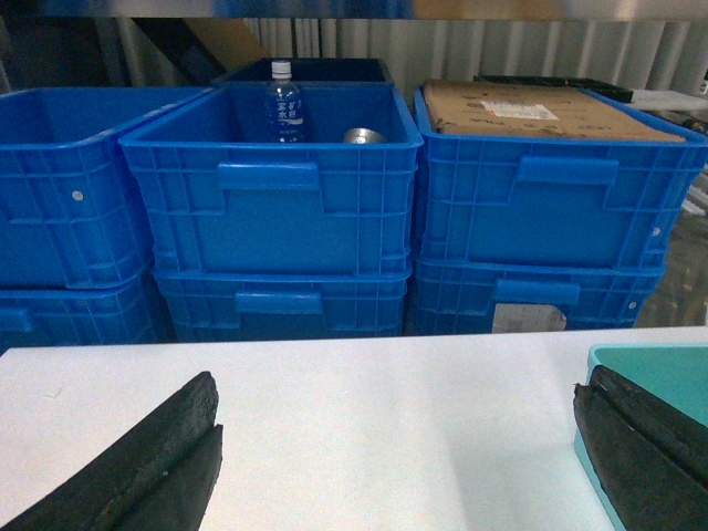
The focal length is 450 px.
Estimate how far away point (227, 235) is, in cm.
50.6
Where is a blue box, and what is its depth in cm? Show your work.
Location: (239, 204)
Endpoints: (137, 178), (411, 181)
Size in pixels = √((411 − 137)² + (181 − 178)²) = 274 px
Real size ≈ 28.7 cm
Depth = focal length × real size ÷ size in pixels = 450 × 28.7 ÷ 274 = 47.1 cm
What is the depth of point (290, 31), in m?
1.70
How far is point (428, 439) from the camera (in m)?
0.39
